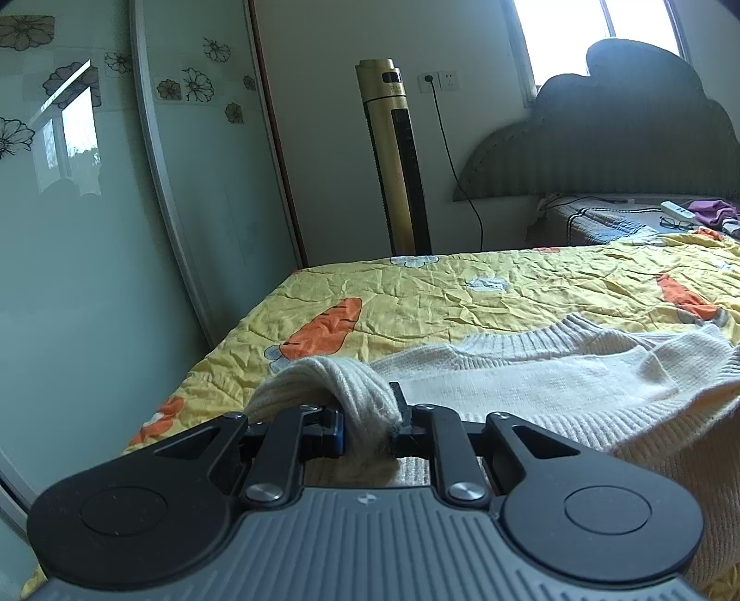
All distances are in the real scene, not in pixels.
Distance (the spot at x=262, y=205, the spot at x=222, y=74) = 58.0cm
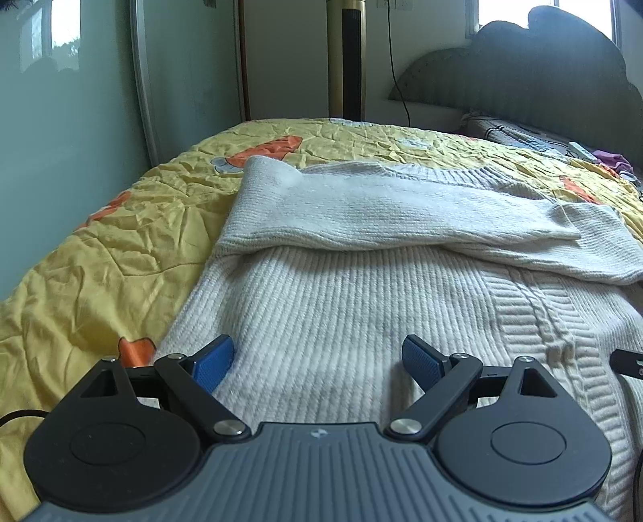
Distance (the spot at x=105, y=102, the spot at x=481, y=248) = 91.0cm
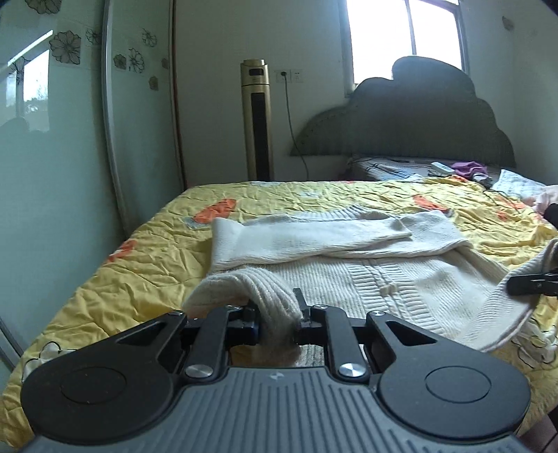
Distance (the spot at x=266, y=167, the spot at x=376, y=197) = 64.7cm
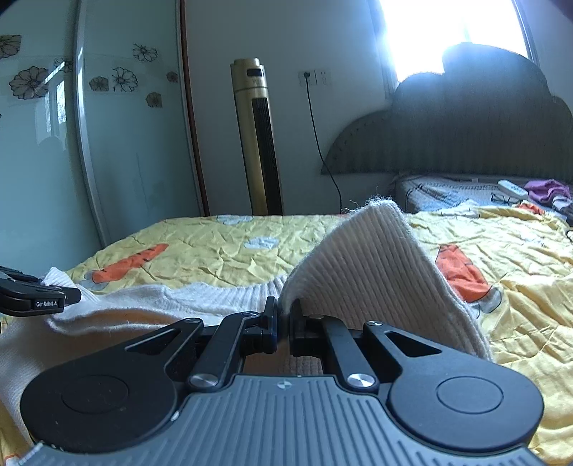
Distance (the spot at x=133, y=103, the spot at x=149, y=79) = 19.6cm
